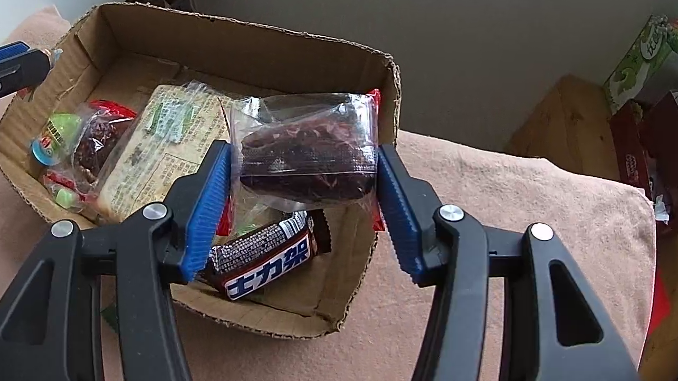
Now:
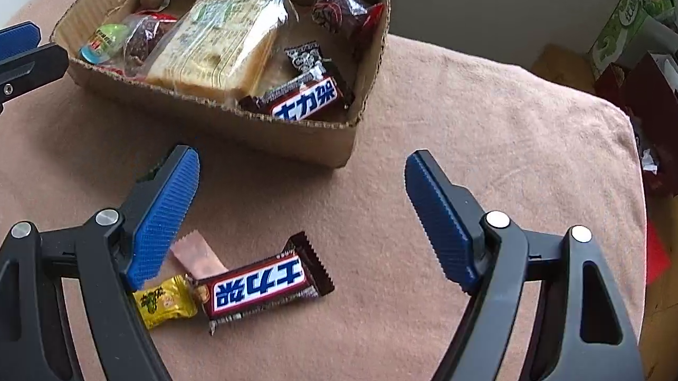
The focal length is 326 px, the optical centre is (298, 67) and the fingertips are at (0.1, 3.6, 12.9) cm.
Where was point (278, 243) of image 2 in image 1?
out of view
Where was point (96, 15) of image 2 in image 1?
[43, 102]
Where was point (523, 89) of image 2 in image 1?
[548, 196]
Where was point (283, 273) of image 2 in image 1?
out of view
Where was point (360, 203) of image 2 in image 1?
[342, 357]
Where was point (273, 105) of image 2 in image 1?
[228, 278]
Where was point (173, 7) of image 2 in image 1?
[132, 94]
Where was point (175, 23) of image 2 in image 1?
[128, 127]
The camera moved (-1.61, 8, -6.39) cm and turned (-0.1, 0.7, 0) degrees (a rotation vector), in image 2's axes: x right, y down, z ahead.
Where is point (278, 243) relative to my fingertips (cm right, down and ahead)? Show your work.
In image 1: out of view, so can't triangulate
Depth by eye ≈ 17.9 cm
Right of the camera ≈ -1.3 cm
Down from the camera ≈ 10.8 cm
Offset = (right, down, depth) − fingertips = (-1.3, 10.8, 17.9) − (0.1, 3.6, 12.9) = (-1.4, 7.2, 5.0) cm
Would the fingertips close on that exact spot? no
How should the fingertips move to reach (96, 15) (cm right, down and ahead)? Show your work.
In image 1: (43, 102)
Lens distortion: too large to triangulate
Depth by eye ≈ 27.0 cm
Right of the camera ≈ -19.7 cm
Down from the camera ≈ -5.1 cm
Offset = (right, down, depth) − fingertips = (-19.7, -5.1, 27.0) − (0.1, 3.6, 12.9) = (-19.8, -8.7, 14.1) cm
Would the fingertips close on that exact spot? no
